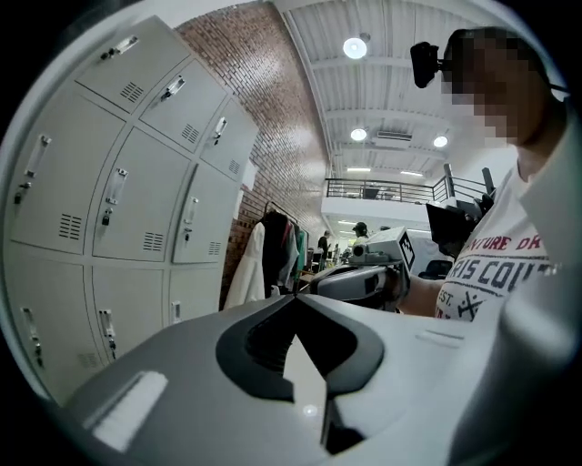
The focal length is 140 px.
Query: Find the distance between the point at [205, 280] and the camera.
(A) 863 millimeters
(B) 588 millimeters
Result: (B) 588 millimeters
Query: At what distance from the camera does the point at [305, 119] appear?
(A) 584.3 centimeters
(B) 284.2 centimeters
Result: (B) 284.2 centimeters
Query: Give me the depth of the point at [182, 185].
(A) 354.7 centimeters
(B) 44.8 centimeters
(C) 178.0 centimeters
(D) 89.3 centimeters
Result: (B) 44.8 centimeters
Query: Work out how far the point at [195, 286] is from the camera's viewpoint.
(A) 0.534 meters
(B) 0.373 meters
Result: (A) 0.534 meters
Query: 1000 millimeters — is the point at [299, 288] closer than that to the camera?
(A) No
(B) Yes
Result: (A) No
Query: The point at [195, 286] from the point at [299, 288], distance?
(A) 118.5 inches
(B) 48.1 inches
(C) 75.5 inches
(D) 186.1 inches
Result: (C) 75.5 inches
